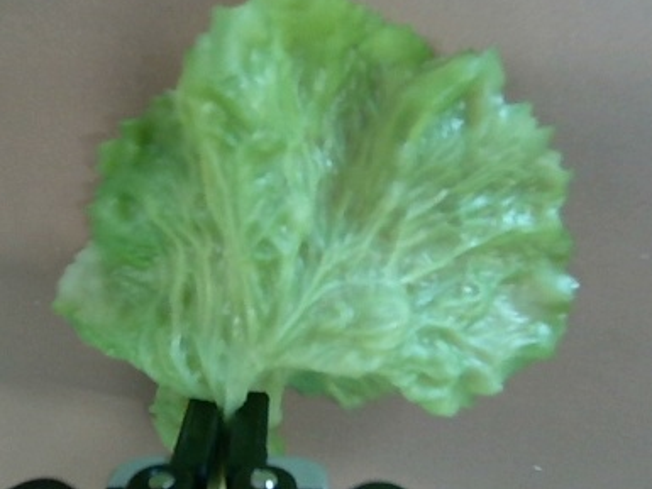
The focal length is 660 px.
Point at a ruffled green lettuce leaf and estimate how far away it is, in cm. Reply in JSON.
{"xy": [322, 244], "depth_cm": 14.0}
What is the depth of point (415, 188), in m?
0.139
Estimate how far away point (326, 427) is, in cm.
18.7
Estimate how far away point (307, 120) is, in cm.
13.7
